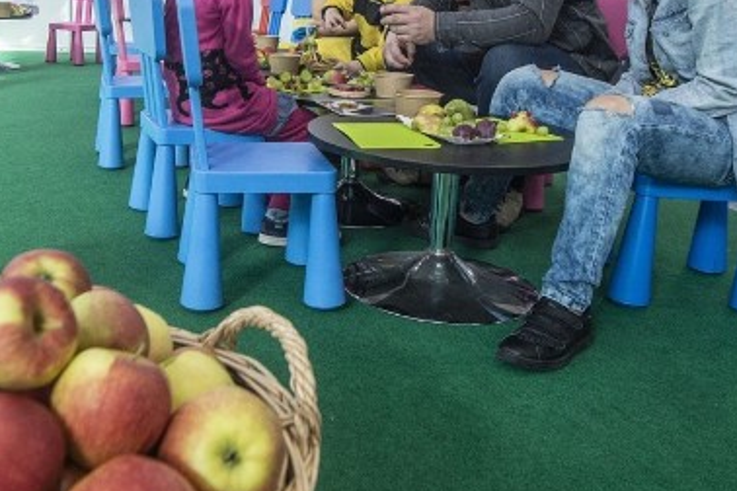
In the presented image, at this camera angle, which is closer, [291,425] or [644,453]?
[291,425]

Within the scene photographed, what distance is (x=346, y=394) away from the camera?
2116 millimetres

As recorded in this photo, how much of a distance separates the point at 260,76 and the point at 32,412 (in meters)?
2.12

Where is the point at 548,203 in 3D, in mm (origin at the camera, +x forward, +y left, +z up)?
(4112, -834, 215)

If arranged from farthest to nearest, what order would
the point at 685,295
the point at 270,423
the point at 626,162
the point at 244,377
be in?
the point at 685,295
the point at 626,162
the point at 244,377
the point at 270,423

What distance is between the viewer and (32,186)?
366 centimetres

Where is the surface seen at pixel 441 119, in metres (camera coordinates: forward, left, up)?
(2.47, -0.21, 0.37)

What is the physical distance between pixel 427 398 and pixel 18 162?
9.22ft

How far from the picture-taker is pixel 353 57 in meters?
4.05

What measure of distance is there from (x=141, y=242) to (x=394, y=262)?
0.94 m

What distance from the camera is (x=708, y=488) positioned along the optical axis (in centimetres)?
193

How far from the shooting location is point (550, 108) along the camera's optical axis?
2.80 m

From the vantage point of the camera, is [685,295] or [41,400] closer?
[41,400]

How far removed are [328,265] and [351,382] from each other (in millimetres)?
481

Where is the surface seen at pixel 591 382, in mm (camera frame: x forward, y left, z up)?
(2308, -557, -340)

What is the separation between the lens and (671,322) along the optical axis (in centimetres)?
276

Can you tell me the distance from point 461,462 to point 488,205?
1551 mm

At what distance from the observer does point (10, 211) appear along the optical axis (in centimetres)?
328

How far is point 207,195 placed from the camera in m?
2.42

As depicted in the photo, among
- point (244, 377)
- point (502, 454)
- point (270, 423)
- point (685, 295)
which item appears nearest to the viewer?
point (270, 423)

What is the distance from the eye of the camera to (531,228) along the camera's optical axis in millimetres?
3665

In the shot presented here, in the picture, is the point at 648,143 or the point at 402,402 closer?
the point at 402,402

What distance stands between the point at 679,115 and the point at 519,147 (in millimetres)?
478
